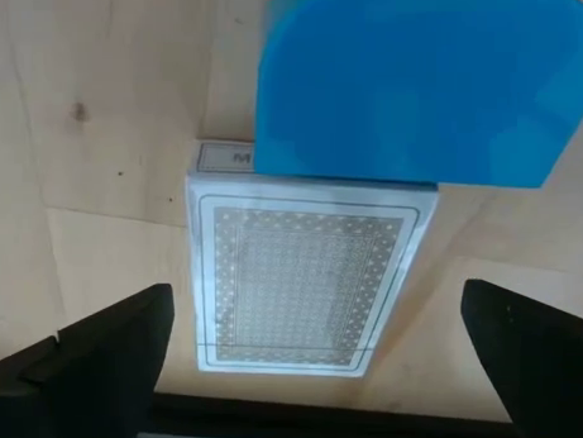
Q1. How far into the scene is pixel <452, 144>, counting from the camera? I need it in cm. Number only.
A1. 8

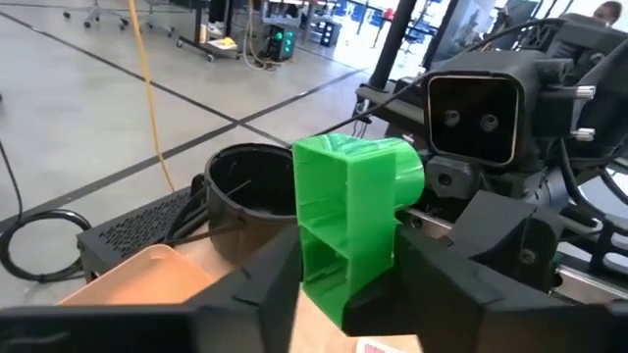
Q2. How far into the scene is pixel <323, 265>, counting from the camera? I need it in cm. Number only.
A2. 11

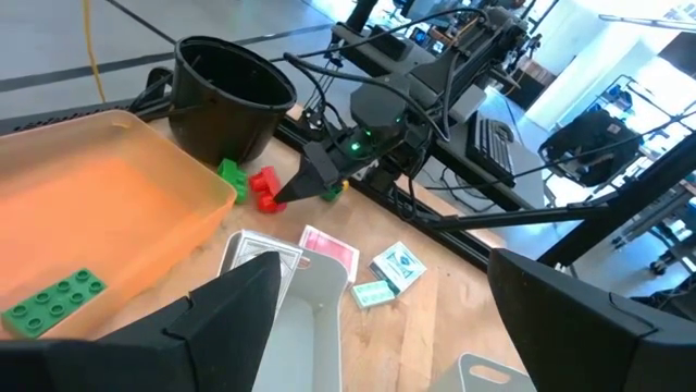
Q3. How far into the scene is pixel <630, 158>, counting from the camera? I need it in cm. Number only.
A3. 322

